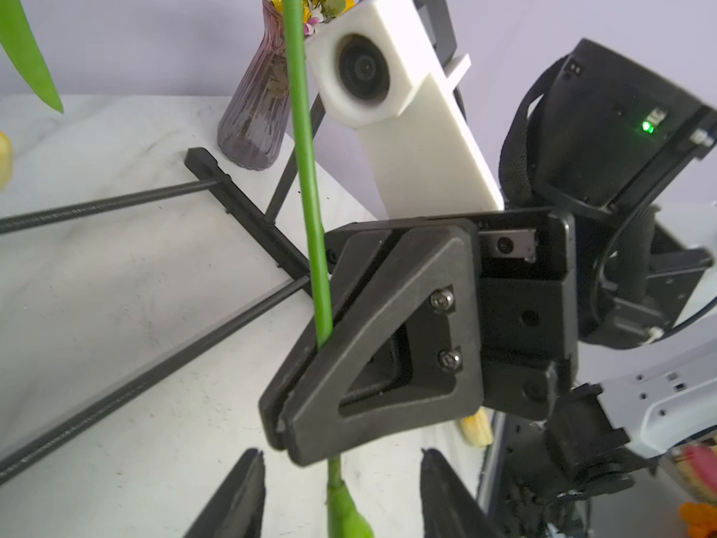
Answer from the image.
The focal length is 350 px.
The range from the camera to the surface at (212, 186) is 483 millimetres.
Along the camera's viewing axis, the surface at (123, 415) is 272 millimetres out.
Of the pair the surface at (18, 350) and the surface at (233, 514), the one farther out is the surface at (18, 350).
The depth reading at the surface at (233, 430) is 310 millimetres.
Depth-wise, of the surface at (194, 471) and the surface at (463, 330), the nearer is the surface at (463, 330).
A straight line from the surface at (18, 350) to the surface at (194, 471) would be 161 millimetres long.
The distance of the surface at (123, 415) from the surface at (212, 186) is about 303 millimetres.
